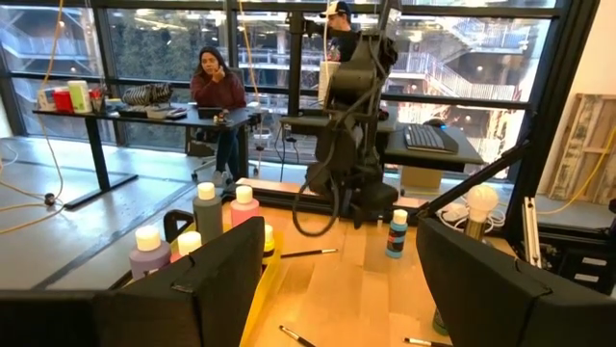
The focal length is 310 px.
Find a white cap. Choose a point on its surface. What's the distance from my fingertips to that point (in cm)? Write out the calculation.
Where the fingertips would meet: pixel (339, 231), depth ≈ 11.0 cm
White cap: pixel (146, 234), depth ≈ 38.7 cm
Ahead = object depth - fingertip depth = 38.7 - 11.0 = 27.7 cm
Right of the fingertips ≈ -21.5 cm
Down from the fingertips ≈ 5.3 cm
Distance = √(ahead² + right² + down²) = √(27.7² + (-21.5)² + 5.3²) = 35.5 cm
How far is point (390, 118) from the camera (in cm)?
135.7
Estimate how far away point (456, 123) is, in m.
3.365
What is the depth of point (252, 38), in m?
3.371
